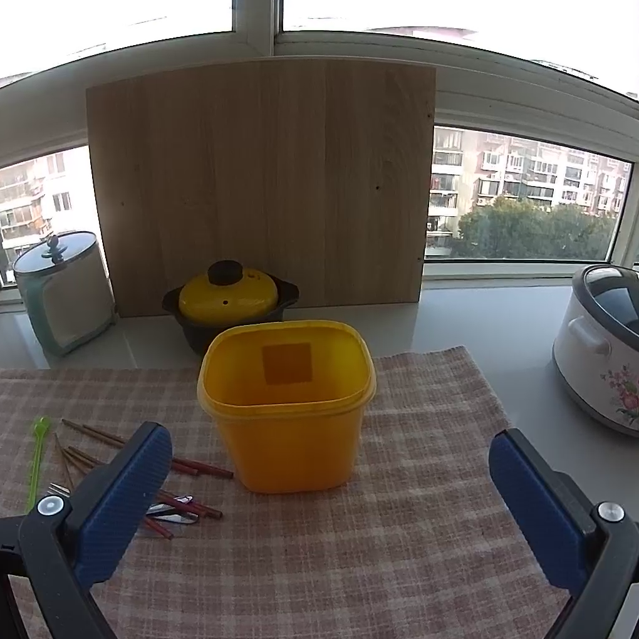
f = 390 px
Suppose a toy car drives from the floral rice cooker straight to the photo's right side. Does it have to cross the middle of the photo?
No.
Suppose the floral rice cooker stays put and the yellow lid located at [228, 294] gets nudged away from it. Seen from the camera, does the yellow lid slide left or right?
Left.
